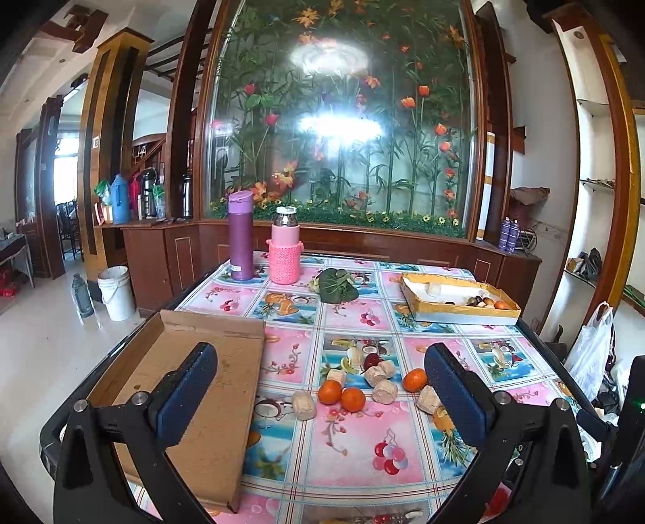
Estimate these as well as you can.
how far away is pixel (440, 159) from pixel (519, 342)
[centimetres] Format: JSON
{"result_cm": 133.0}
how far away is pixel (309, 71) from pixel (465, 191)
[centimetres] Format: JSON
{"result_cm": 127.5}
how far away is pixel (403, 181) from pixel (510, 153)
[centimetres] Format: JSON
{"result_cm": 85.2}
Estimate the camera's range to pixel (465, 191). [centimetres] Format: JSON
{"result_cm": 139.8}
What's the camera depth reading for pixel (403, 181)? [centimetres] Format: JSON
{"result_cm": 142.6}
